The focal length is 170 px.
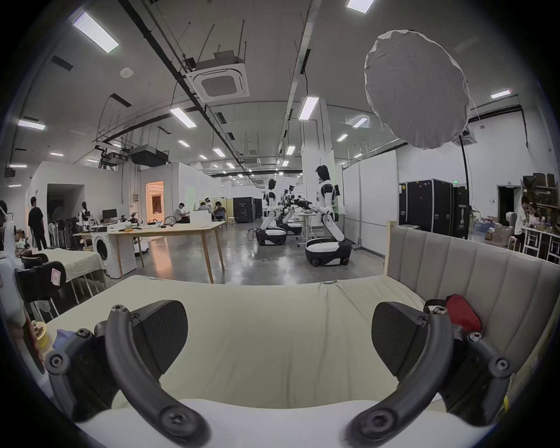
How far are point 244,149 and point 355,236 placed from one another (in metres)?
7.457

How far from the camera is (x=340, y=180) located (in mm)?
3994

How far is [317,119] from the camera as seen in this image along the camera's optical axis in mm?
5351

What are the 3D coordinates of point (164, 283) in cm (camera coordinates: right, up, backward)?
(-81.8, -42.2, -93.9)

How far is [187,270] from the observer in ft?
7.793

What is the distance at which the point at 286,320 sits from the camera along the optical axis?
64.8 cm

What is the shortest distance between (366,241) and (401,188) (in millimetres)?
2078

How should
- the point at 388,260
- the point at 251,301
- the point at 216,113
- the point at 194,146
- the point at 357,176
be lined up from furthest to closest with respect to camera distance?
the point at 194,146 → the point at 216,113 → the point at 357,176 → the point at 388,260 → the point at 251,301

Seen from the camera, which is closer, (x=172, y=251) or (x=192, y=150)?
(x=172, y=251)

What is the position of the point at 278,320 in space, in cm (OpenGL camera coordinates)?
(-0.9, -42.1, -65.0)

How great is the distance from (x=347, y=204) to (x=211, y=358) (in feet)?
12.310

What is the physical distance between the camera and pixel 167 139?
253.82 inches

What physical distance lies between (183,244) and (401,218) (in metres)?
6.084

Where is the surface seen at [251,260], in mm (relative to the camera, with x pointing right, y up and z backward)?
(-523, -646, -2922)

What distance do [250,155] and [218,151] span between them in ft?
7.023

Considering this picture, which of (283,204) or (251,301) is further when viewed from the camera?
(283,204)

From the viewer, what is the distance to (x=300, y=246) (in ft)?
11.989

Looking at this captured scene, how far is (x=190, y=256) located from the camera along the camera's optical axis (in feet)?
10.254

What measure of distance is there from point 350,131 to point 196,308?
8829mm

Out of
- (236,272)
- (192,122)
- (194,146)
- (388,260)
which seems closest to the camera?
(388,260)

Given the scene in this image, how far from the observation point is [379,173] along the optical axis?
2.420 metres

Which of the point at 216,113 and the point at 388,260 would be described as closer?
the point at 388,260

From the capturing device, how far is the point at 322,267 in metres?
2.351
